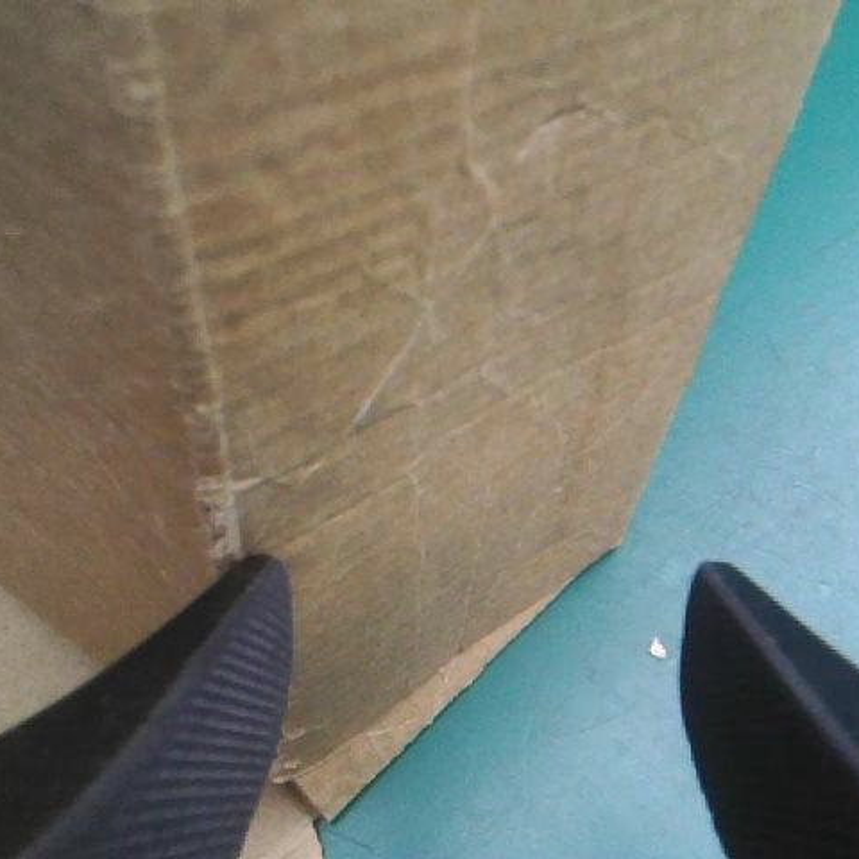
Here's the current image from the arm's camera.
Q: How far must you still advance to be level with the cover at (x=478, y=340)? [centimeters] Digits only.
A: 1.5
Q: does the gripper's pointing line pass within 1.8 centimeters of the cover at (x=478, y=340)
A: No
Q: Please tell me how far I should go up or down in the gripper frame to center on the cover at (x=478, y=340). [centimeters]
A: up: 3.6
